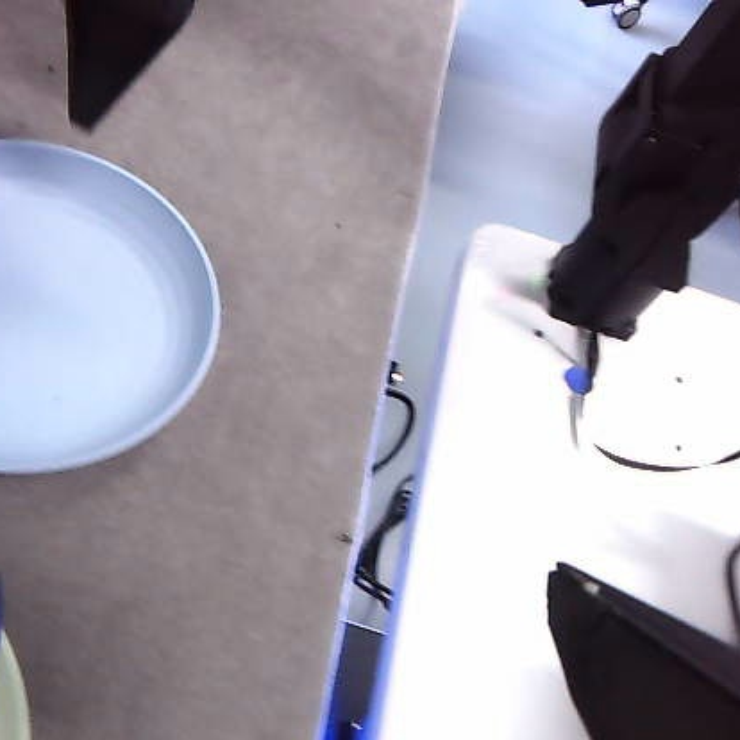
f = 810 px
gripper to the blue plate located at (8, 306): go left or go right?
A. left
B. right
A
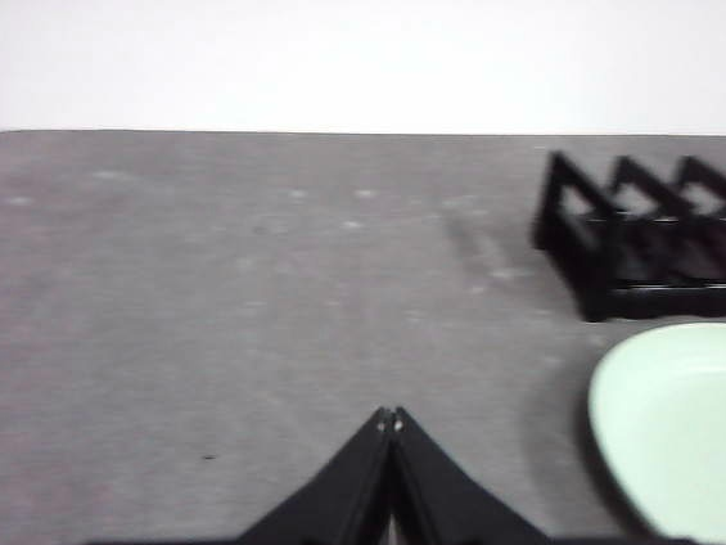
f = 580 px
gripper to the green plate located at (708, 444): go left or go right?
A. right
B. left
A
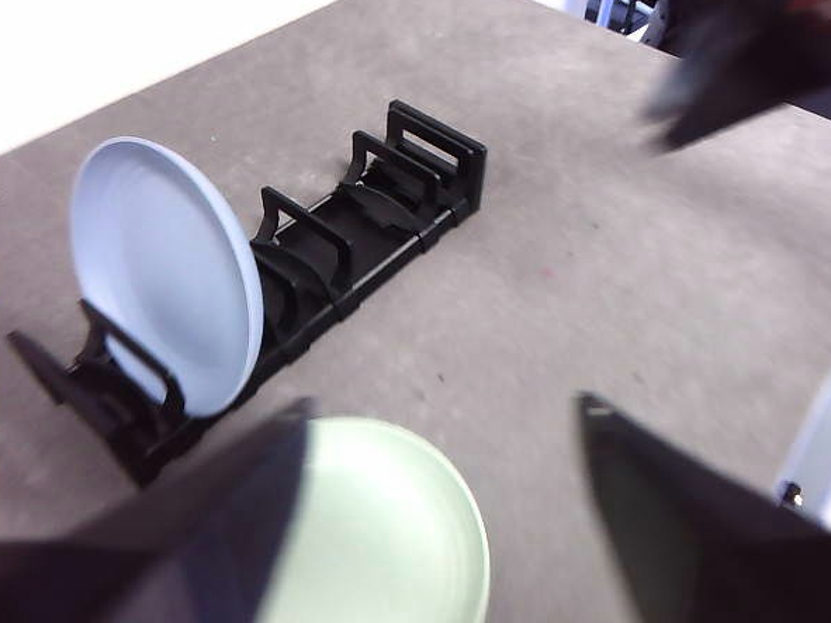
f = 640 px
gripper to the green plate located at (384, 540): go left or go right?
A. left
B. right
A
